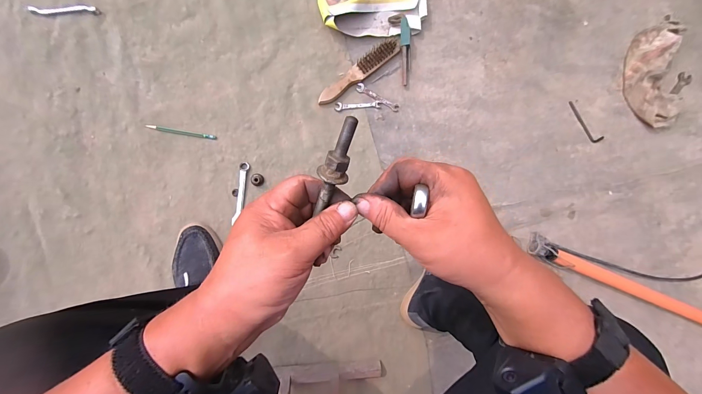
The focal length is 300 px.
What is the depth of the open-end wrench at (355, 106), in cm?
74.5
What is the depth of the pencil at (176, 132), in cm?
68.7
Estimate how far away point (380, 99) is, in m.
0.755
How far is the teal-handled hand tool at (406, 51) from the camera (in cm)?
76.7
